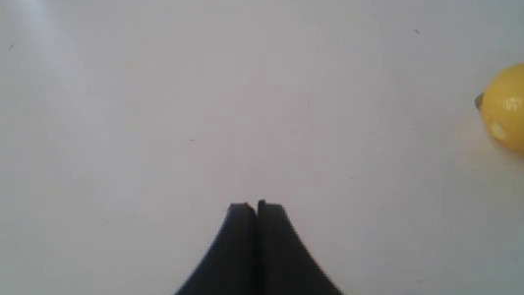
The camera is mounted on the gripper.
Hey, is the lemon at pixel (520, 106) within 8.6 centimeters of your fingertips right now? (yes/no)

No

